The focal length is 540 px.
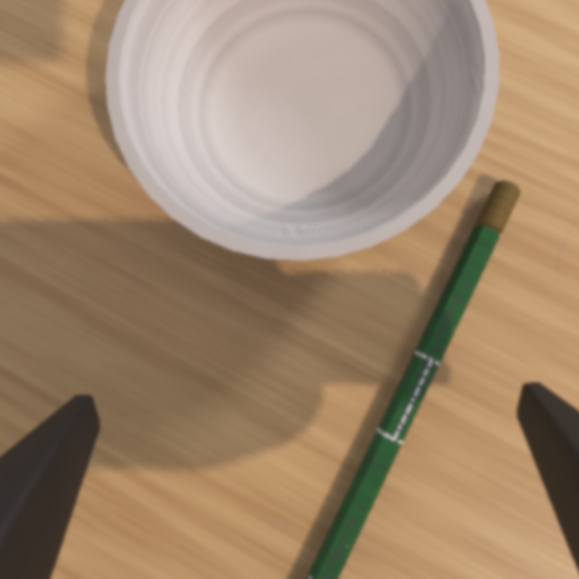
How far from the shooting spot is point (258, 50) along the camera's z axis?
146mm

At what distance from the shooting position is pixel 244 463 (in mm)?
139

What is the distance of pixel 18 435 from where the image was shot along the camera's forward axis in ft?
0.474

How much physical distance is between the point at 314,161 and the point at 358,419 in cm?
6.8

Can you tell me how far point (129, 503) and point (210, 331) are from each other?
1.89 inches

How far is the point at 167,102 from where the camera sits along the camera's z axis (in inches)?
5.38

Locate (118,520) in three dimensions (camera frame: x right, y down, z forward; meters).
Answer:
(-0.043, 0.059, 0.140)

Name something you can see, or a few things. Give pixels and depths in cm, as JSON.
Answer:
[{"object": "pencil", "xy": [396, 422], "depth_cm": 13.0}, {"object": "bowl", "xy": [303, 73], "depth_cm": 14.4}]

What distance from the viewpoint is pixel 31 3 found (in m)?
0.158

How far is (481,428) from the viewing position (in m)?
0.135

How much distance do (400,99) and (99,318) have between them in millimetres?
99

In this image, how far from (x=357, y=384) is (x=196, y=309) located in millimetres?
46

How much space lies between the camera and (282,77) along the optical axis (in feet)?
0.475

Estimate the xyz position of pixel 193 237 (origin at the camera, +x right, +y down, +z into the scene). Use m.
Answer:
(-0.026, -0.014, 0.146)

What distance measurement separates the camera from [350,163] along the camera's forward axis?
141mm
